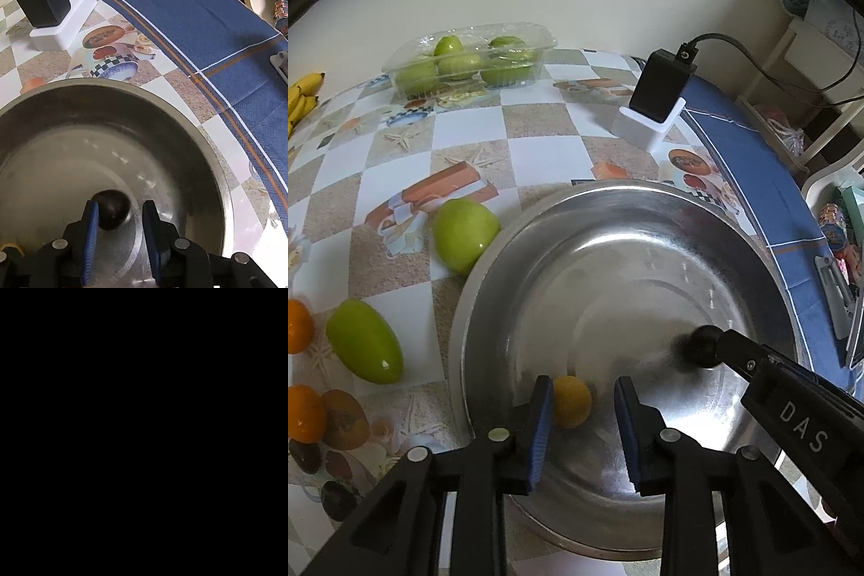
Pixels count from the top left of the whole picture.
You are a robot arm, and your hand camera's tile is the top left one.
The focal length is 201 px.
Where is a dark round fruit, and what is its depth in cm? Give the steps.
Pixel: (112, 209)
Opposite edges: (108, 189), (118, 227)
Apparent span = √((118 − 108)² + (227 − 189)²) = 39 px
Real span ≈ 2.8 cm
Depth = focal length × real span / apparent span = 201 × 2.8 / 39 = 14.4 cm
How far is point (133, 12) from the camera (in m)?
0.218
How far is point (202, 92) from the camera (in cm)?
17.1
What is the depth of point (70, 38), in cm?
20.8
